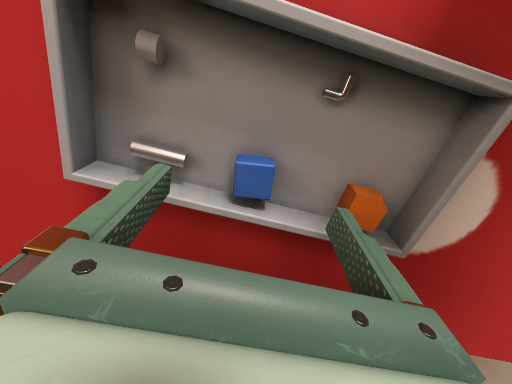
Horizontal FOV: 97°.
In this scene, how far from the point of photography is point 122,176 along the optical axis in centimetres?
17.5

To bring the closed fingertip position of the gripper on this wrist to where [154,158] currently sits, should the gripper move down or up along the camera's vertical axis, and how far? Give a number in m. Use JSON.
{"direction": "up", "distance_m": 0.031}

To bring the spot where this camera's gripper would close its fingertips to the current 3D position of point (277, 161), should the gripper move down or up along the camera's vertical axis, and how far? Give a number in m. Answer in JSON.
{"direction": "up", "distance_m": 0.030}

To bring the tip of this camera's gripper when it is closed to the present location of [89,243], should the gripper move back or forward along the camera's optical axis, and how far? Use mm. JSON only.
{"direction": "back", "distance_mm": 93}

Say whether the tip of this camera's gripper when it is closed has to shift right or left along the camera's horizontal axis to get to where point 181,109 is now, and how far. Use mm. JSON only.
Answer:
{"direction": "left", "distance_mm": 54}

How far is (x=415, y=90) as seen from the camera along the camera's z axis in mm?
158

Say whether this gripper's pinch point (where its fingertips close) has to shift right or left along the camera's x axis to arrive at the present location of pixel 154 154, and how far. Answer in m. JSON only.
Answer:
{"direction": "left", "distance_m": 0.075}

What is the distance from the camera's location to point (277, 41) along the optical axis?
146 mm

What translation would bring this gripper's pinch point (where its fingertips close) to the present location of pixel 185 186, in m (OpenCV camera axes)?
(-0.057, -0.010, 0.034)

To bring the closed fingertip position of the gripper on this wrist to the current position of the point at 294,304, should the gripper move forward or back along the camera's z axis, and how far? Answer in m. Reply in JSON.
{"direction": "back", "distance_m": 0.093}

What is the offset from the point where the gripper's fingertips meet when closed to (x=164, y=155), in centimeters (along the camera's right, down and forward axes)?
(-6.8, -3.3, 1.8)

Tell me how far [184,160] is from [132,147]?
0.04 meters

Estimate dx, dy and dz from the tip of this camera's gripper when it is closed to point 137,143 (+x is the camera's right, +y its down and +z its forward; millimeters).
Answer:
(-88, -42, 17)

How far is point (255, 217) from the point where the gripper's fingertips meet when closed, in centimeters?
2.9

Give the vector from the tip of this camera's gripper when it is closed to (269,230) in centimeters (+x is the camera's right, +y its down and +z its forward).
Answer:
(1.5, 3.3, 7.3)

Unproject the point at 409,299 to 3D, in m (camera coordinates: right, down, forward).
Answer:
(0.062, 0.043, 0.091)

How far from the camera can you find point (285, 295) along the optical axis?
0.06 meters

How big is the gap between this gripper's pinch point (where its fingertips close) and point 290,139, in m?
0.06
